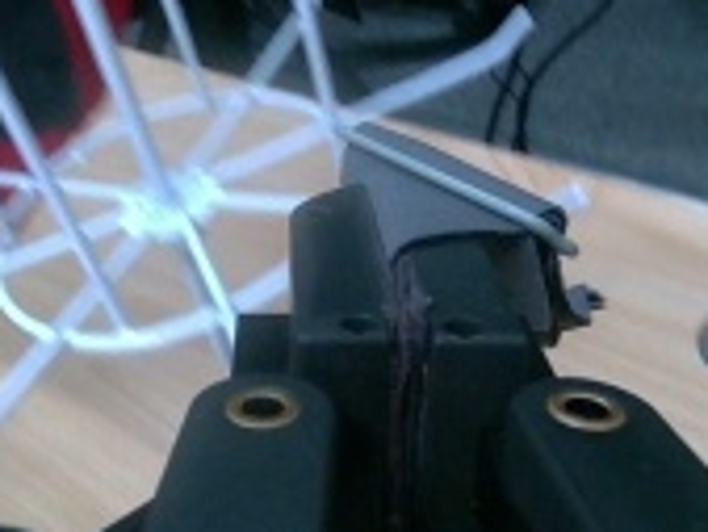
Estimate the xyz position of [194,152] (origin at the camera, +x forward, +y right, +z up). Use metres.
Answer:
(0.595, -0.106, 0.075)

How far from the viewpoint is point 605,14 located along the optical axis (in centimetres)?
177.5

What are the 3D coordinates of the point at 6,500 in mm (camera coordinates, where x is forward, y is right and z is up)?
(421, -164, -110)

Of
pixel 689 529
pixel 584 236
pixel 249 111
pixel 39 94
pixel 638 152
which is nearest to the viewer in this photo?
pixel 689 529

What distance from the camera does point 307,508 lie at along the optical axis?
62 mm

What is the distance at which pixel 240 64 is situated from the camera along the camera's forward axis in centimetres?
171.9

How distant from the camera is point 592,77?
1632 mm

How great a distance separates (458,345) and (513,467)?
1.1 centimetres

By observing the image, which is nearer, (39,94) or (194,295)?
(39,94)

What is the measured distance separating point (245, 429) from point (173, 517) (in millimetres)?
11

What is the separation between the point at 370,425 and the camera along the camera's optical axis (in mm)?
84

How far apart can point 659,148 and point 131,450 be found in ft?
4.01

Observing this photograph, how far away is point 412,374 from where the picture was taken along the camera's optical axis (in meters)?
0.08

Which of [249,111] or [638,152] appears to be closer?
[249,111]

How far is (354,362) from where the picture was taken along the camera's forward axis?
8.2 centimetres

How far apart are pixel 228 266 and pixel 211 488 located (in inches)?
18.09

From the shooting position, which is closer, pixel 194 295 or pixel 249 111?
pixel 194 295

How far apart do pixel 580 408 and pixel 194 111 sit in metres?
0.58

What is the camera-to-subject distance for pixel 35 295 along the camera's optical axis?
0.52m

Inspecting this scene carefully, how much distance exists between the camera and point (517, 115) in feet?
5.13

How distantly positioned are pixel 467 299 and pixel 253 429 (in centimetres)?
2.6

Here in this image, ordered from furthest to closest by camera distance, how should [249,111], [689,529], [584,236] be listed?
[249,111], [584,236], [689,529]

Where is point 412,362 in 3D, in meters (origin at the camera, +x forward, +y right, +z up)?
(0.084, 0.005, -0.009)
